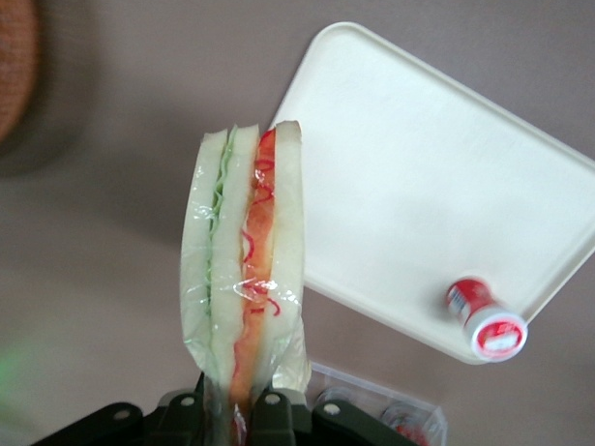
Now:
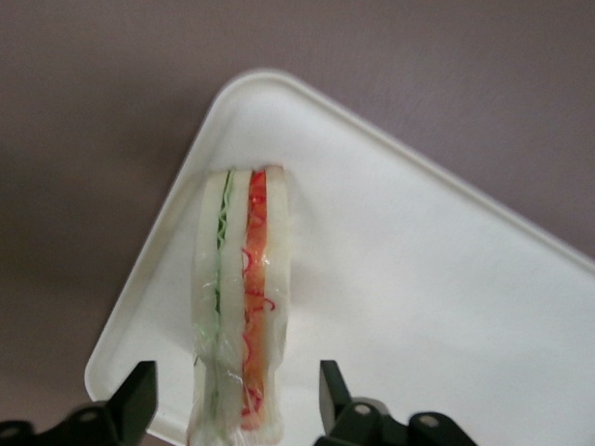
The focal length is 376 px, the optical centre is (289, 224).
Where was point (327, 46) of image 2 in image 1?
[379, 4]
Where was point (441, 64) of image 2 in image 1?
[450, 11]
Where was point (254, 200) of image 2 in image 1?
moved
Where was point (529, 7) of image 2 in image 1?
out of view
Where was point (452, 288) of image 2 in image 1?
[458, 159]
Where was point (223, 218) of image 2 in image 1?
moved
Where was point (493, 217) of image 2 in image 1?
[484, 109]
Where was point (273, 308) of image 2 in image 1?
moved
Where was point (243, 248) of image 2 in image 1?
moved
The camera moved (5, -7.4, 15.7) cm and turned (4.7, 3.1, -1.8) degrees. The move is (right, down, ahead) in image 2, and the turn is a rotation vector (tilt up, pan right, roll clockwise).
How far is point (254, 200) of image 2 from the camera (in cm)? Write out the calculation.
Same point in image 1: it moved, so can't triangulate
Depth ≈ 21.0 cm
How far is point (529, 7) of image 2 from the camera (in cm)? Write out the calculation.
Same point in image 1: out of view, so can't triangulate
Depth ≈ 20.7 cm
